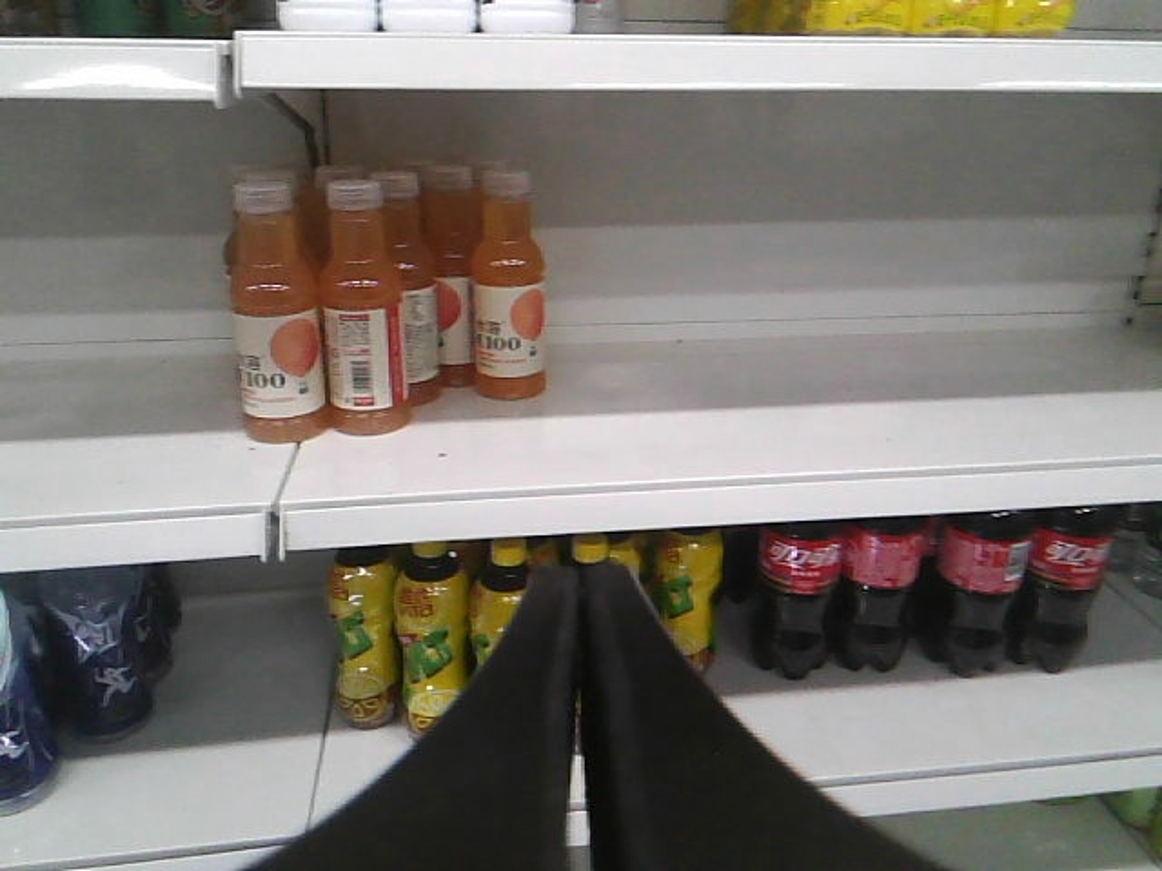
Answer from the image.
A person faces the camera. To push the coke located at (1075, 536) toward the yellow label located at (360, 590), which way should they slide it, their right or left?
right
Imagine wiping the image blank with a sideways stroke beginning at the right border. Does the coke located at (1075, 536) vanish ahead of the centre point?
yes
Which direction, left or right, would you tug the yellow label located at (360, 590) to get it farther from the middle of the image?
left
